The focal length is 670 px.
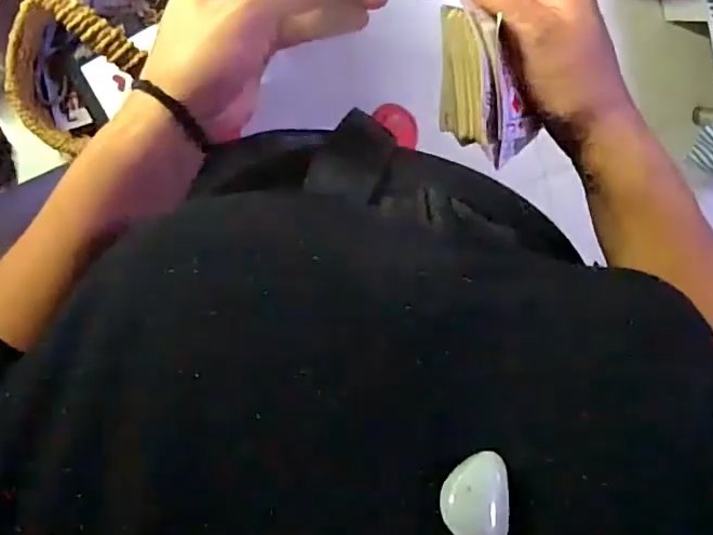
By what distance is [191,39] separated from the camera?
0.269 m

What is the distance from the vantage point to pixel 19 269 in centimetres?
28.7

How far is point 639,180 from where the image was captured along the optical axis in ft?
0.952

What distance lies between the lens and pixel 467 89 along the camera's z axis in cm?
27.4

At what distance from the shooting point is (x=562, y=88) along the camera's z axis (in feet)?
0.916

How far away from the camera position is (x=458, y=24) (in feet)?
0.893

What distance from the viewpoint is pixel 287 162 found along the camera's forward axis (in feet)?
1.005

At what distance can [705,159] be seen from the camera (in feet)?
4.421
